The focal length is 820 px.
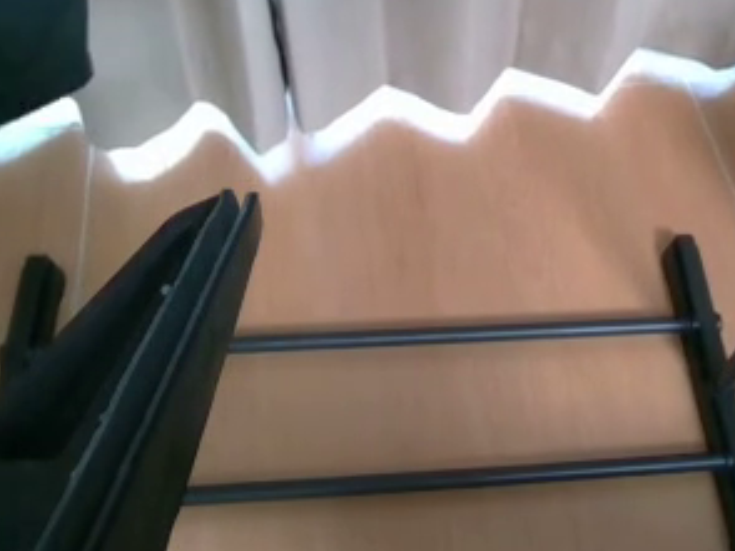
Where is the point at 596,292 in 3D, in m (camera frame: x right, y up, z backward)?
(0.277, -0.020, -0.962)

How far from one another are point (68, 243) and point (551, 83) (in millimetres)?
666

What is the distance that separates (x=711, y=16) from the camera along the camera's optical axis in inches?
40.53

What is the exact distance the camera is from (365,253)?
102.0 centimetres

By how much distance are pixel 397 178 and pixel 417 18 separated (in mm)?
211

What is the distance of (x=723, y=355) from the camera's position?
0.868m

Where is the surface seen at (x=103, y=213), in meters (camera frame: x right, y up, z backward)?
(-0.322, 0.079, -1.076)

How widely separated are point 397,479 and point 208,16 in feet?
1.757

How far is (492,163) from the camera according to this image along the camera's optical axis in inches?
42.82

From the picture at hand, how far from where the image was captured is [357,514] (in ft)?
2.759

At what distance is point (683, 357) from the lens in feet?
2.962

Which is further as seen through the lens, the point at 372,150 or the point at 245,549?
the point at 372,150

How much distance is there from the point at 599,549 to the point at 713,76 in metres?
0.734

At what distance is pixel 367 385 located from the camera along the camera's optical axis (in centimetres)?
91.7

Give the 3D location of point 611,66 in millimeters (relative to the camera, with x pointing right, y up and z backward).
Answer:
(330, 284, -1062)

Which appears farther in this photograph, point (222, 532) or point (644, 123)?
point (644, 123)

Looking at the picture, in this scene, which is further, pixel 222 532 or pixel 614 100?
pixel 614 100

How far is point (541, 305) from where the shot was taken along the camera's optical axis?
0.959 metres

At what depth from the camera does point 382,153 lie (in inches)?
43.61

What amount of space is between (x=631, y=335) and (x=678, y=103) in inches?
16.09

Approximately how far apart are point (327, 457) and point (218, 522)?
0.122 m
